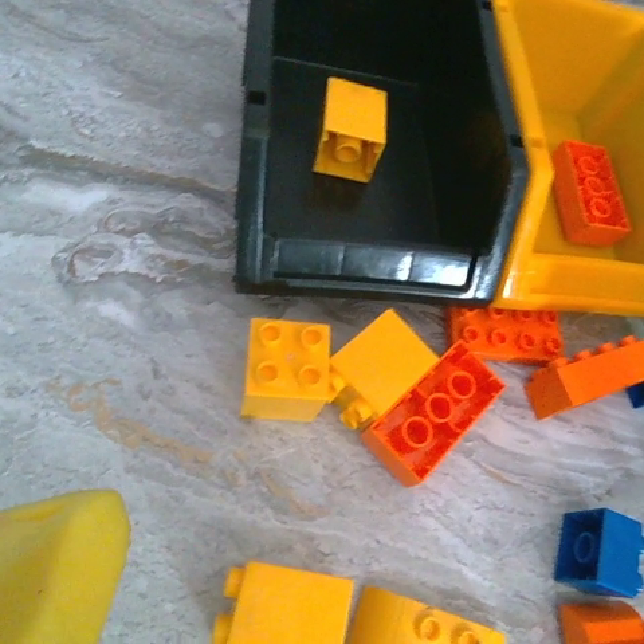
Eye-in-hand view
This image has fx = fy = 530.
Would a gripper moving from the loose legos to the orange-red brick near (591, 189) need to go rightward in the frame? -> yes
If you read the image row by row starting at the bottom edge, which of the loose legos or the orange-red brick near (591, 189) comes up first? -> the loose legos
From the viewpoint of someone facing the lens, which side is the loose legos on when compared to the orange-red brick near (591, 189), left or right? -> right
